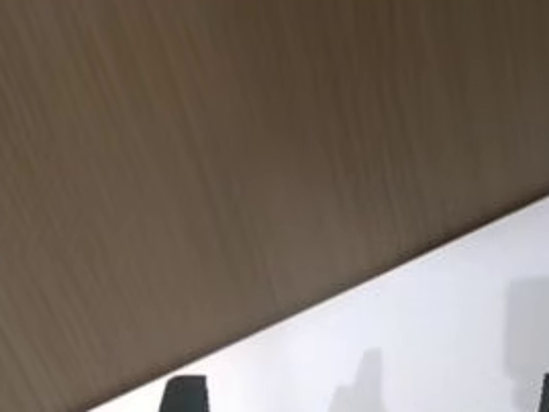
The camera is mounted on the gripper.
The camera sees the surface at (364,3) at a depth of 37.7 centimeters.
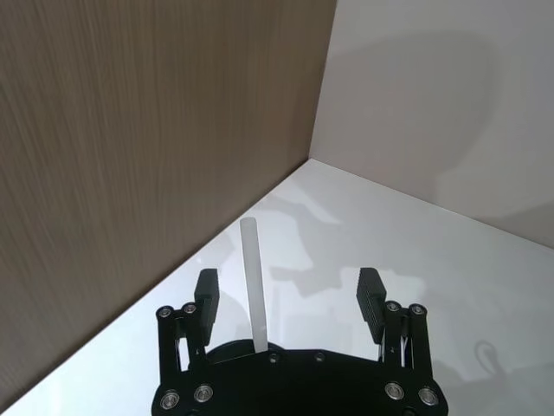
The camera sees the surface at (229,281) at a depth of 39.5 centimeters.
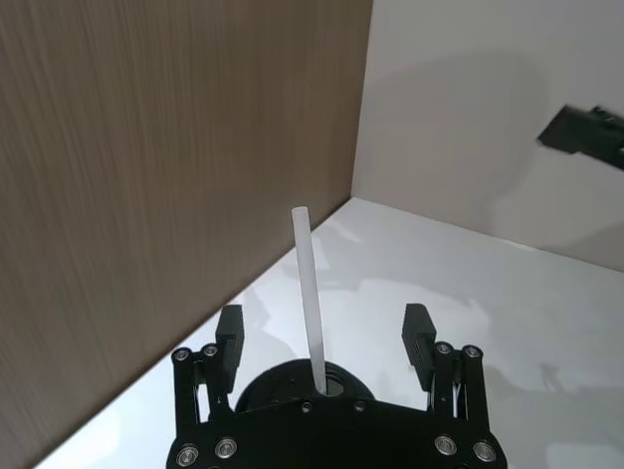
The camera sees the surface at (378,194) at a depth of 70.3 centimeters.
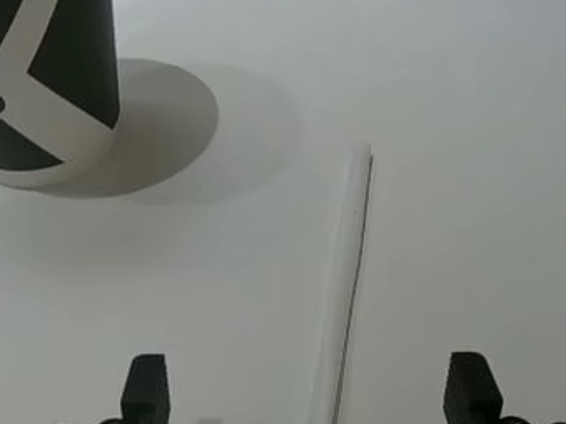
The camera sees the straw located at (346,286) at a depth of 22.7 centimeters.
